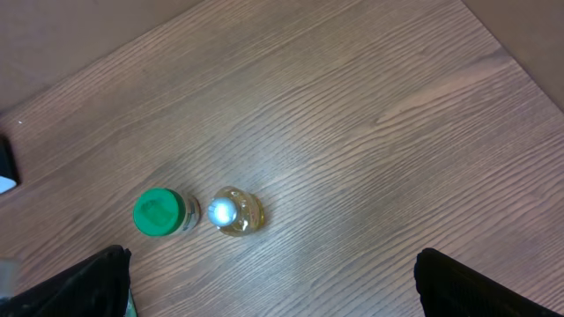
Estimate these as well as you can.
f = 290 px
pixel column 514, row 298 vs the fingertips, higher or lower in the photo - lower
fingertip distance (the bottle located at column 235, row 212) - 28.0 centimetres
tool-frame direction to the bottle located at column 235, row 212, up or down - down
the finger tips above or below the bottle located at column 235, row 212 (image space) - below
